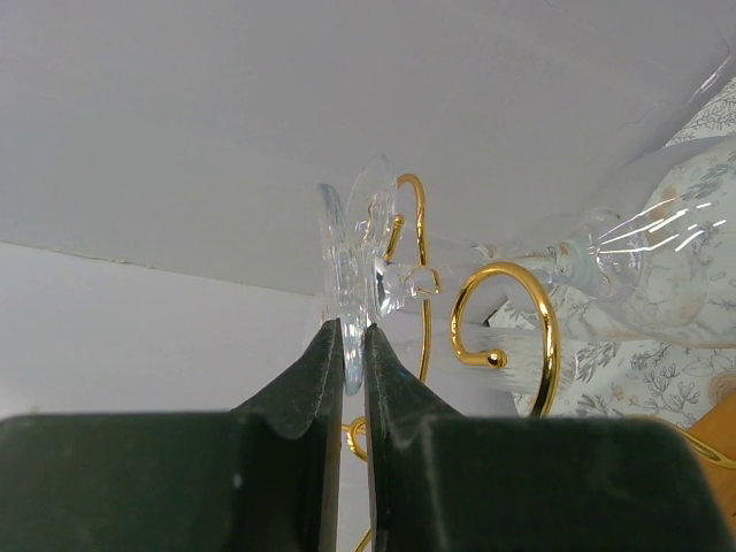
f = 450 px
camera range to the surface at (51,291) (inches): 19.5
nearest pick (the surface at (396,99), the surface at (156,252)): surface at (396,99)
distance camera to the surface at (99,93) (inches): 15.7
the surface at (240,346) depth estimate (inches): 21.1
